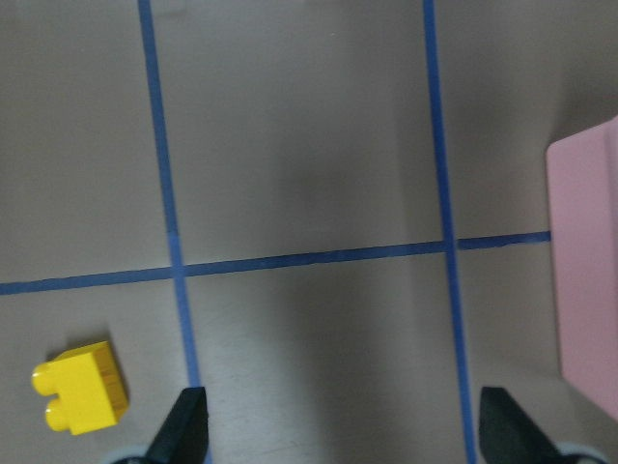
1. How far away does the spot at pixel (275,308) sit from the point where this was shot, in meters? Digits only.
0.396
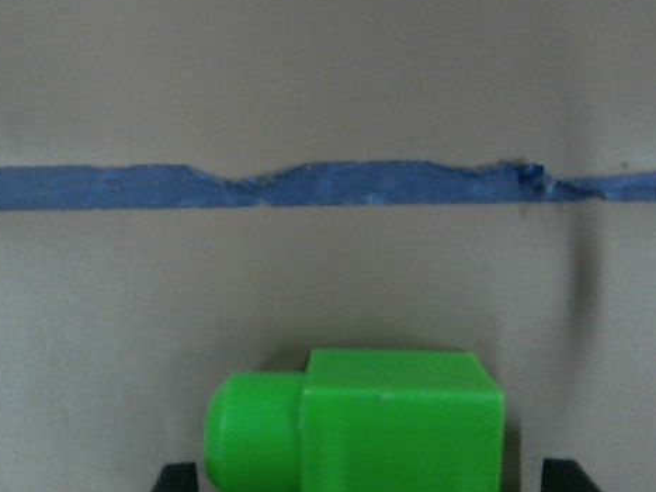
2. How far away does the spot at pixel (471,245) sit from the point where this was shot, in meters? Digits only.
0.152
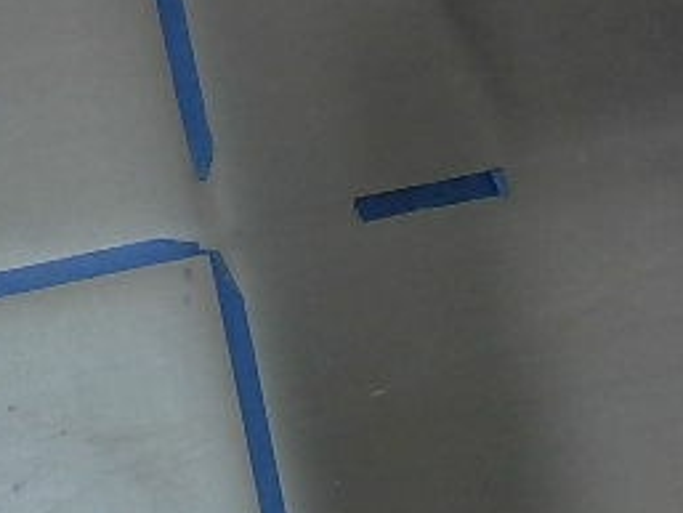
3. How far away does the spot at pixel (338,147) sit from the point where this was shot, in meters? Digits only.
0.492
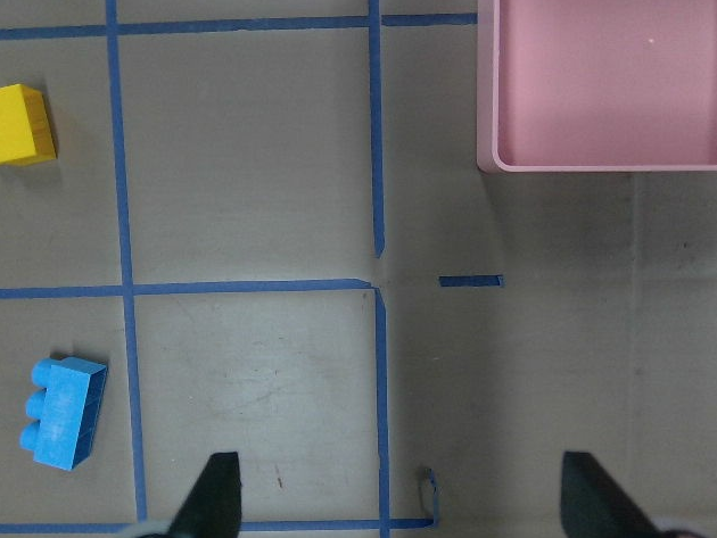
4. How far away does the spot at pixel (545,253) sit from the point where this was shot, in meters? Digits only.
0.494
